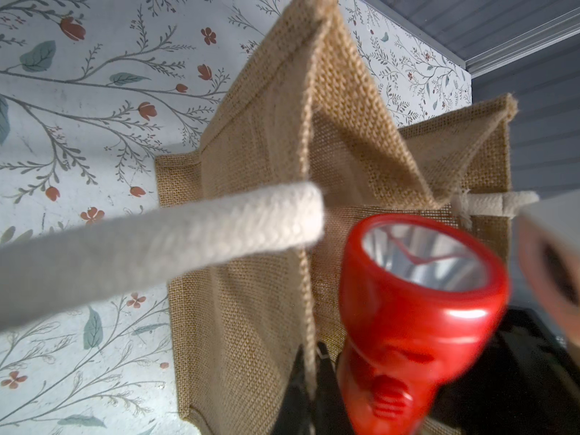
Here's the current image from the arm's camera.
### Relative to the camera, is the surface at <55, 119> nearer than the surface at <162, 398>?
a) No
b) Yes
b

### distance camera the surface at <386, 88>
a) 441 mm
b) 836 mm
a

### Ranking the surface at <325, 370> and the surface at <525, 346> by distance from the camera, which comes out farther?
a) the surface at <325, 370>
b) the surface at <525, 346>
b

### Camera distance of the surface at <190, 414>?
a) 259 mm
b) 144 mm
a

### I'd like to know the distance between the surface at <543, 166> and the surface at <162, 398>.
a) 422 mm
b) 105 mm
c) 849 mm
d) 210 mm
c

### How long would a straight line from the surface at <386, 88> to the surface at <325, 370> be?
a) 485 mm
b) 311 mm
a

